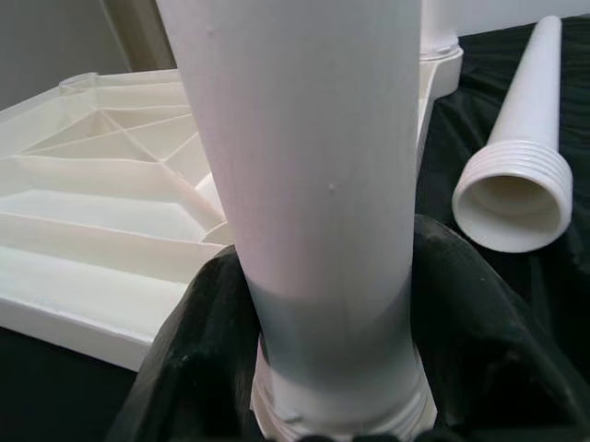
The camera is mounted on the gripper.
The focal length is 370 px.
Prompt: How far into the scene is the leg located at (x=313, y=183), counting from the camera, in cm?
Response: ~5.4cm

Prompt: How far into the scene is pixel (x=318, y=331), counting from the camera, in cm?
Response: ~6.8cm

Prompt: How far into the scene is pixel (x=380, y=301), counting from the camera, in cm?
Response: ~6.6cm

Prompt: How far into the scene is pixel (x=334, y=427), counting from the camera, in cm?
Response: ~8.2cm

